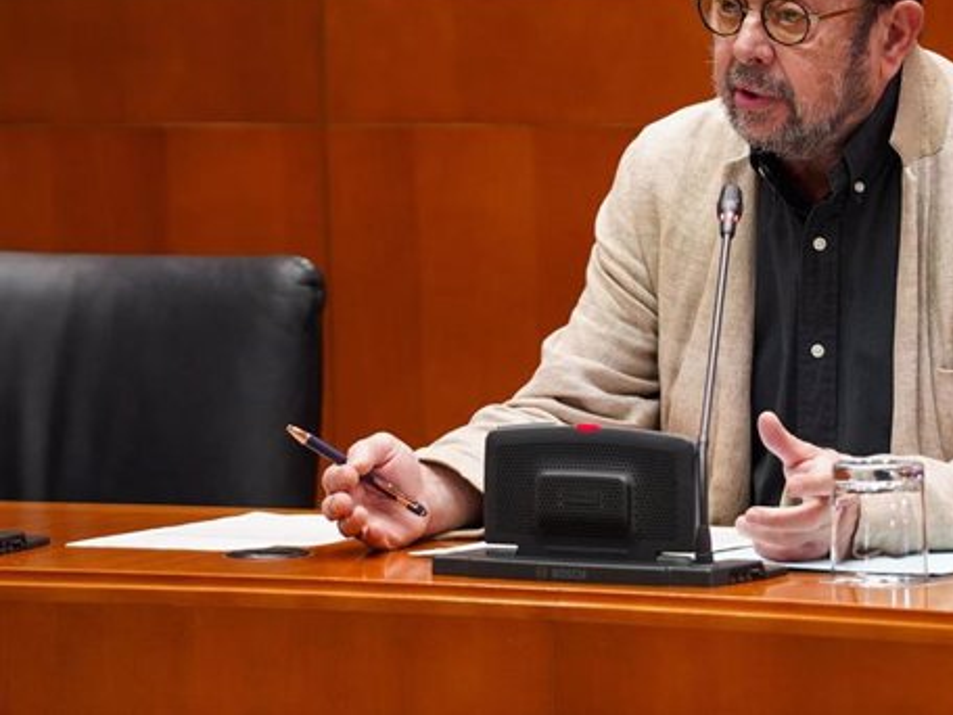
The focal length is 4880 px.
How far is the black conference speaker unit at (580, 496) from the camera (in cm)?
452.3
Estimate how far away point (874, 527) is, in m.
4.605
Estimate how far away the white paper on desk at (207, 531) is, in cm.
512.9
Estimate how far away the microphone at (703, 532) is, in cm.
466.8
